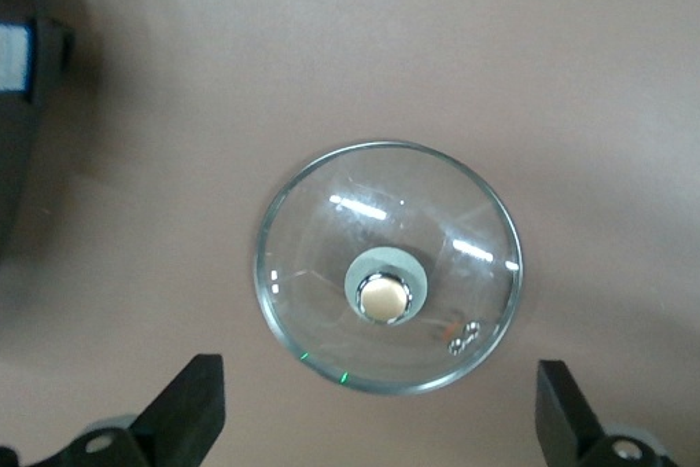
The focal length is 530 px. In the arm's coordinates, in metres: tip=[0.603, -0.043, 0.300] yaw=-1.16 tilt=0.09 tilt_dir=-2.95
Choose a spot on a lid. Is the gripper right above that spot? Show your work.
Lid: pixel (390, 264)
Where the gripper would land: (409, 196)
Offset right in the picture ~ -0.016 m
Offset up in the picture ~ -0.049 m
Picture right, in the arm's axes = (cos(yaw), sin(yaw)) = (cos(-1.16), sin(-1.16)) = (0.399, -0.917)
Picture up, in the arm's axes = (-sin(yaw), cos(yaw)) = (0.917, 0.399)
Move = offset right * picture right + offset up * picture up = -0.016 * (0.399, -0.917) + (-0.049) * (0.917, 0.399) = (-0.051, -0.005) m
Target = tip + move = (0.603, -0.043) + (-0.051, -0.005) = (0.552, -0.048) m
Distance to move = sqrt((-0.051)**2 + (-0.005)**2) = 0.051 m
Lined up (within 0.02 m)? 0.051 >= 0.02, so no
